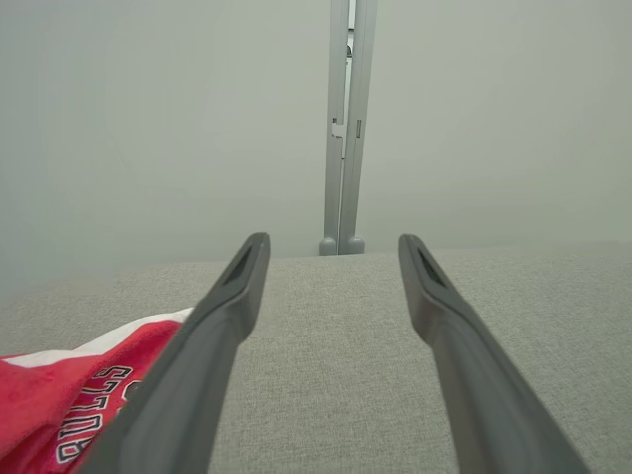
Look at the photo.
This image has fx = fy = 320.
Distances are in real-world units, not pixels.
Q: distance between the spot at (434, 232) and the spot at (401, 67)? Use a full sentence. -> The Euclidean distance from the spot at (434, 232) to the spot at (401, 67) measures 37.9cm.
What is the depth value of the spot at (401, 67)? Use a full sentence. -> From where the picture was taken, the spot at (401, 67) is about 59.9cm away.
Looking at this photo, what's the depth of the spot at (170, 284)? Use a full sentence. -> The spot at (170, 284) sits 37.1cm from the camera.
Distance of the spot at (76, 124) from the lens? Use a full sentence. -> Looking through the camera, the spot at (76, 124) is about 58.1cm away.
